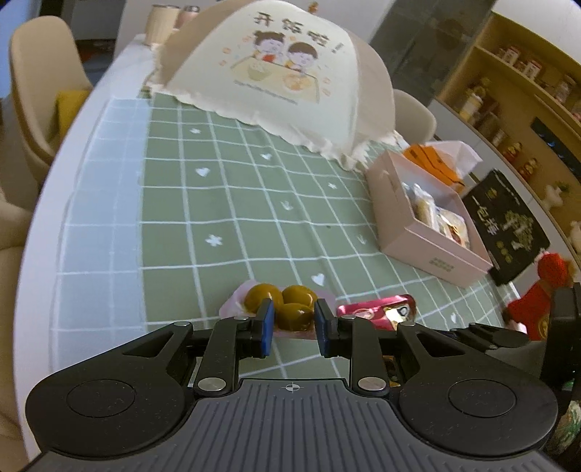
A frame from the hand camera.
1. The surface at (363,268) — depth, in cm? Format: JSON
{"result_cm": 31.5}
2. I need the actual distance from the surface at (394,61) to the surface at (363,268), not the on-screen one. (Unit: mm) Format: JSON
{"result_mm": 1914}
